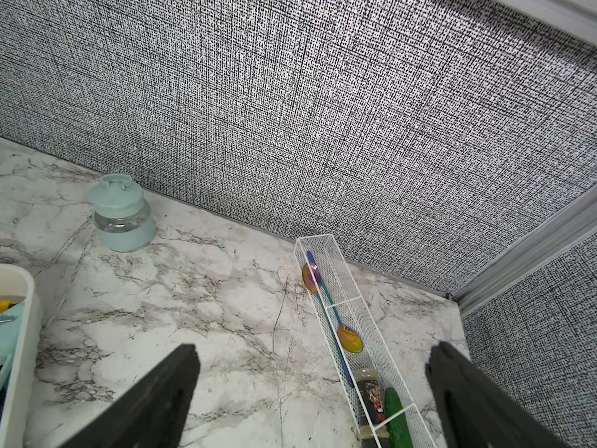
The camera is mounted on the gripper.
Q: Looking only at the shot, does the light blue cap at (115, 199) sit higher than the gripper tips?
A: Yes.
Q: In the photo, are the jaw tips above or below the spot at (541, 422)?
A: The jaw tips appear above the spot at (541, 422) in the photo.
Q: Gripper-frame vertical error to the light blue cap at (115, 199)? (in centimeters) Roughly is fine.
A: The TCP, moving up or down in gripper coordinates to center on the light blue cap at (115, 199), needs to go 6 cm down.
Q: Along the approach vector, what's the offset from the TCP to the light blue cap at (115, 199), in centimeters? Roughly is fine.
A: About 29 cm.
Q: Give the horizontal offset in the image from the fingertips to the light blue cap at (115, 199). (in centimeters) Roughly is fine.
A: For the light blue cap at (115, 199): 31 cm to the left.
